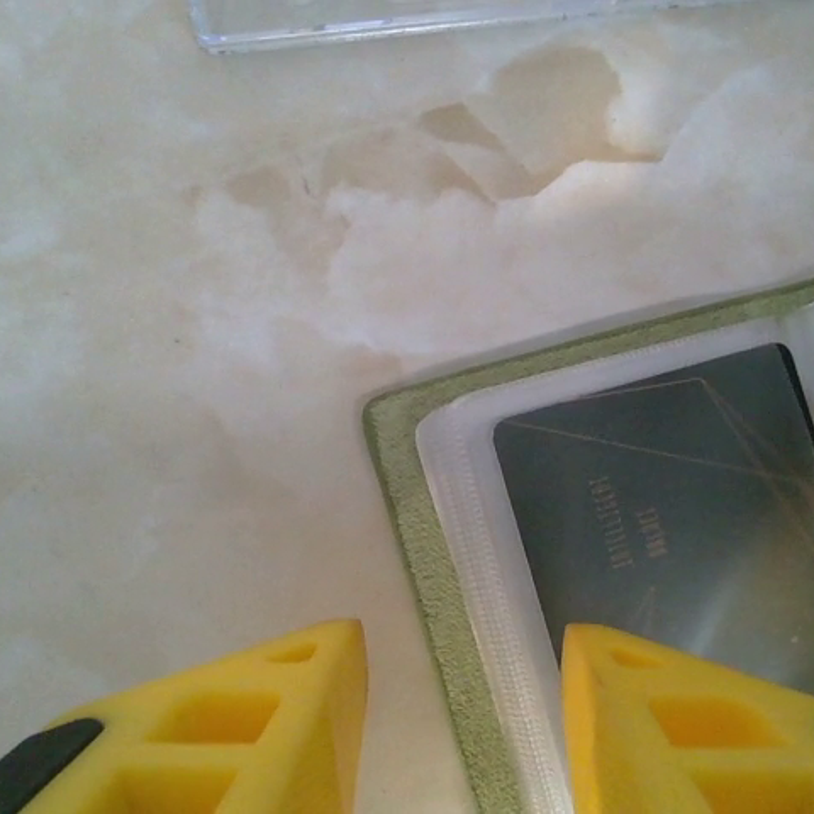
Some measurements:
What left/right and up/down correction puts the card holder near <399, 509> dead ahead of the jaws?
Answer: left: 0.4 inches, up: 0.3 inches
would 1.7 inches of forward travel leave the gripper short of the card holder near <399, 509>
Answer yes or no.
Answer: no
